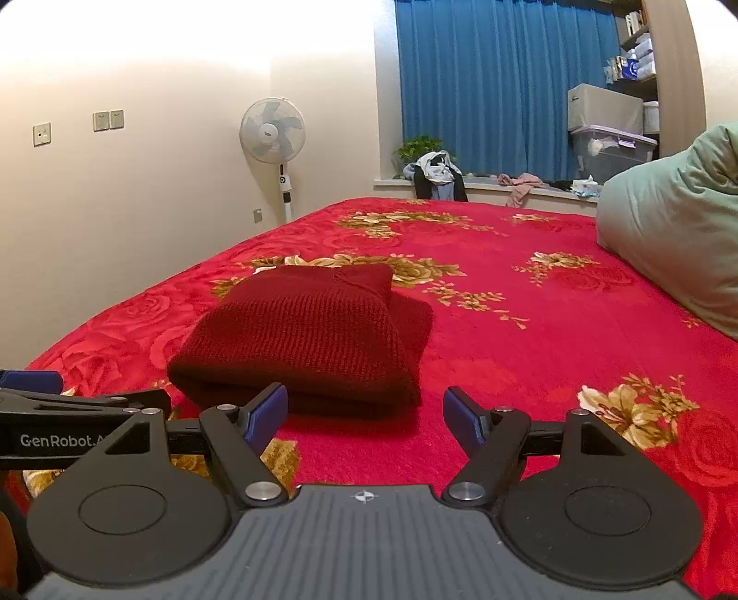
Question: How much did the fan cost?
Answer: The photo can't tell me what the fan cost.

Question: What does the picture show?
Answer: It shows a gripper in front of a folded dark red knit item on a bed with a red floral cover.

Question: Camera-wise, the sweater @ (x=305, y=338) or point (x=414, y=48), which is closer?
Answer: The sweater @ (x=305, y=338)

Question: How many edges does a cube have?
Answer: 12 edges

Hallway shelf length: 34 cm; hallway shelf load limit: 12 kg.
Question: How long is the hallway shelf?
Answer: 34 cm

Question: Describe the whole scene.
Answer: A black gripper with two jaws faces a bed covered in a red floral blanket, with a folded dark red knit item on it. Behind the bed are a white fan, a blue curtain, a plant and clothes on a windowsill, and shelves with storage boxes. A pale green, puffy bundle of fabric rests on the right side.

